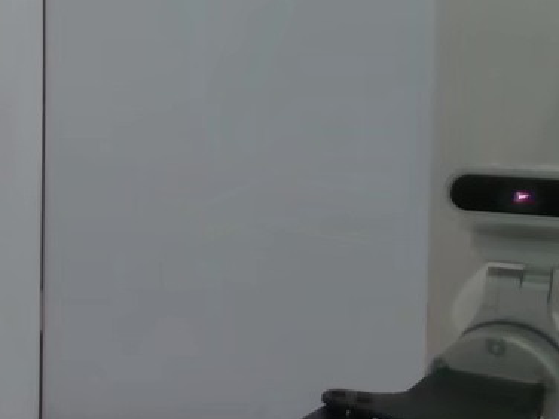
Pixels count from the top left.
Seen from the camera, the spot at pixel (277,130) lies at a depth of 85.5 cm.
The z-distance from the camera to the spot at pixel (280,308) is 85.1 cm.
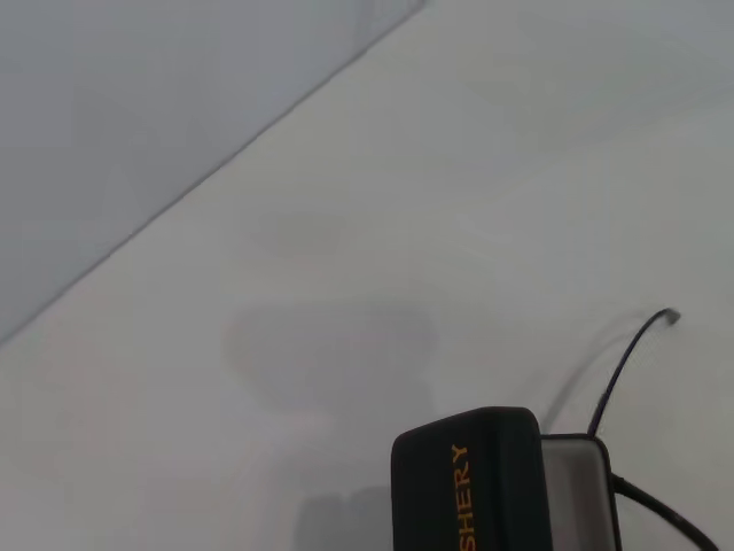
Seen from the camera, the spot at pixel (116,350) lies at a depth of 33.9 cm.
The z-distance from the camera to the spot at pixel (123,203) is 34.4 cm.
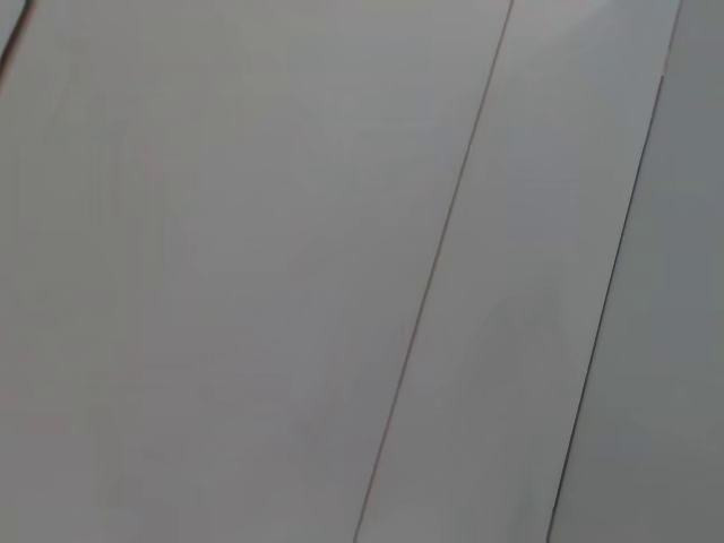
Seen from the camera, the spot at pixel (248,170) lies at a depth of 45.5 cm.
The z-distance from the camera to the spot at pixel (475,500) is 71.9 cm.
